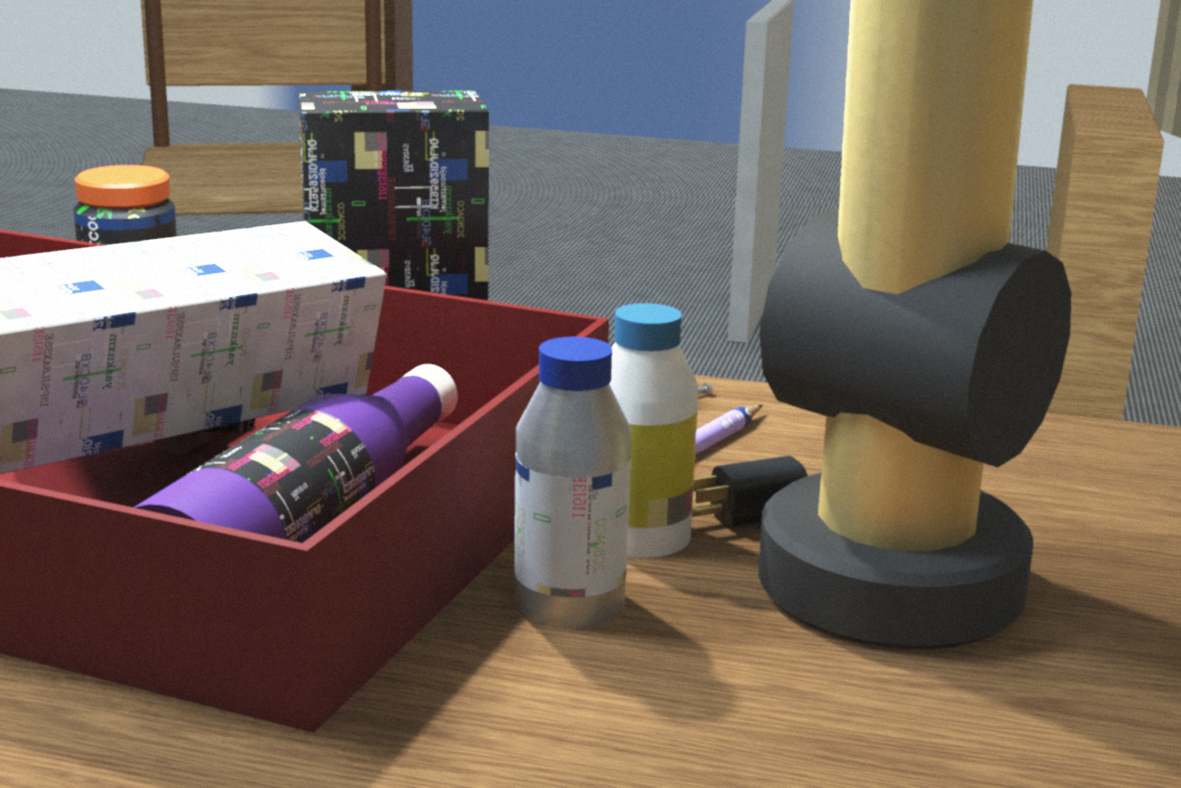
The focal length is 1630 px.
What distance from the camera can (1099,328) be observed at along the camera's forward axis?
7.398 feet

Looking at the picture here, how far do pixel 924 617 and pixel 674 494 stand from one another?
13.3 centimetres

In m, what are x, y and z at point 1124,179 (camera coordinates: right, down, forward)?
(0.714, -0.287, 2.180)

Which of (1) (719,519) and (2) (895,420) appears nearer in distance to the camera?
(2) (895,420)

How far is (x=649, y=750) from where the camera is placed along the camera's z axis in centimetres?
60.0

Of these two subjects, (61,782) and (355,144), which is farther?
(355,144)

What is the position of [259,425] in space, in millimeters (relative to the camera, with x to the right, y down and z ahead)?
(-179, 17, 882)

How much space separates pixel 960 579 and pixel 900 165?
0.171 m

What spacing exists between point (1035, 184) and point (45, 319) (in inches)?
179.27

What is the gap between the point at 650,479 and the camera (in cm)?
73.7

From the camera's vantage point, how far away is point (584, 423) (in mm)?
658

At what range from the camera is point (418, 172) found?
2.931ft

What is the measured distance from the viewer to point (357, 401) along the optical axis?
2.483 feet

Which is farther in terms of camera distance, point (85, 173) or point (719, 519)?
point (85, 173)

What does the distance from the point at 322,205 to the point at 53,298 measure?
234 millimetres

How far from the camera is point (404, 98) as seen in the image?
91.5 centimetres

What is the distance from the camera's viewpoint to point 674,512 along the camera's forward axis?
29.45 inches
